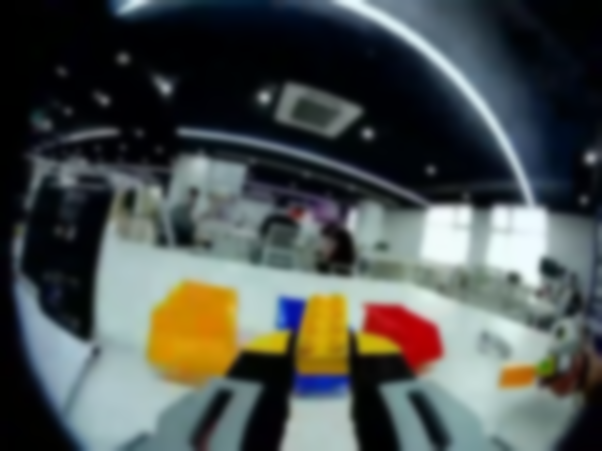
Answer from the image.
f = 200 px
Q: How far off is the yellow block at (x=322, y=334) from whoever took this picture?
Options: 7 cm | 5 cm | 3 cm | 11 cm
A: 11 cm
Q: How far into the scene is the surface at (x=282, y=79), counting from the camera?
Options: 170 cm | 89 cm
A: 170 cm
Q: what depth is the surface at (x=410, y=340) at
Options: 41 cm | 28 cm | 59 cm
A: 28 cm
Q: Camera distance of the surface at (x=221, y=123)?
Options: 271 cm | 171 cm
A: 271 cm
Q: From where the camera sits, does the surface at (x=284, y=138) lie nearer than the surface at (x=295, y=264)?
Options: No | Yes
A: No
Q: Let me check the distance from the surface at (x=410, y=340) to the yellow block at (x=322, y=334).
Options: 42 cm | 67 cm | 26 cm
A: 26 cm
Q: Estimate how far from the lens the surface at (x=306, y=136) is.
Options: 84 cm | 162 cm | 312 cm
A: 312 cm
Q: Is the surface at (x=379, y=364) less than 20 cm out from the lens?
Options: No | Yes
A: Yes
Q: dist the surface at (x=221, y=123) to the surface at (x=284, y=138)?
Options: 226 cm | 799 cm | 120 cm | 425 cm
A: 120 cm
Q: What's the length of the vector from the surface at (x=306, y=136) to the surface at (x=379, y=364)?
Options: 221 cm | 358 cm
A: 358 cm
